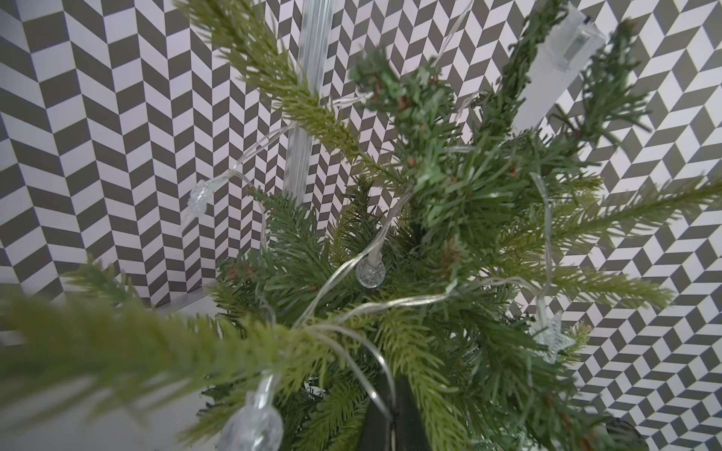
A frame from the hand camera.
does the camera sit more than 200 mm from the point at column 399, row 19
Answer:
yes
The point at column 145, row 135 and the point at column 642, row 401: which one is nearer to the camera?
Answer:
the point at column 145, row 135
How far off is the point at column 596, row 317 from the point at column 455, row 52?
Answer:
457 mm
As seen in the photo, which lies farther from the camera: the point at column 596, row 317 or the point at column 96, row 216?
Answer:
the point at column 596, row 317
